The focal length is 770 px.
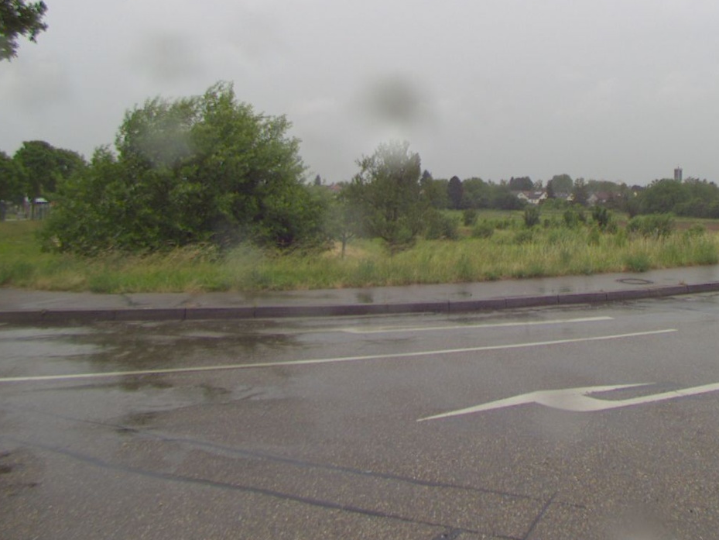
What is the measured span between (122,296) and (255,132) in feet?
32.7

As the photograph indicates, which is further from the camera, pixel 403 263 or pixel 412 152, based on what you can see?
pixel 412 152

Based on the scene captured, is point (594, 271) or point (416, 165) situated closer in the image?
point (594, 271)

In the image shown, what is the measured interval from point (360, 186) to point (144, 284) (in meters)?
34.8

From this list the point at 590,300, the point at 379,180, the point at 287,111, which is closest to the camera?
the point at 590,300

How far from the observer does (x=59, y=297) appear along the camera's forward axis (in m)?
12.8

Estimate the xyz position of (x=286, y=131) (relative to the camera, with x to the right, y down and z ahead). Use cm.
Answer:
(-235, -435, 2507)

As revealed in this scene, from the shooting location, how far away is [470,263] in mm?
14881

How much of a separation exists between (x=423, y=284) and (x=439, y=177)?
118 ft

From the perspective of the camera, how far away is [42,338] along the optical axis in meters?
9.75

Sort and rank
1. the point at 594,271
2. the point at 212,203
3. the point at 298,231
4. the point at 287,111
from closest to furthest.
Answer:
the point at 594,271 → the point at 212,203 → the point at 298,231 → the point at 287,111

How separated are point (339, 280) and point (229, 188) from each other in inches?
406

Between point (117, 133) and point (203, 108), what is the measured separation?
11.8ft

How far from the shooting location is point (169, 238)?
70.1 ft

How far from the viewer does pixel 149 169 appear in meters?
21.3

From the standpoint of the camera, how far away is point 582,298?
12814 mm

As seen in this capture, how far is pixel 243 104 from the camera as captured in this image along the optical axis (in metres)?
25.0

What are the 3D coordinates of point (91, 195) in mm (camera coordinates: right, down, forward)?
(-7921, -2166, 23520)

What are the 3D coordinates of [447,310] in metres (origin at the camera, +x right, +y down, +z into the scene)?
(1.39, 0.61, 12.08)

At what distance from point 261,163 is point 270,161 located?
378 mm

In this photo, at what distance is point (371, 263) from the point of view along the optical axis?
14.4 meters

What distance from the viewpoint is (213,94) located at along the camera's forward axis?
24.3 metres

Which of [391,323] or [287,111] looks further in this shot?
[287,111]
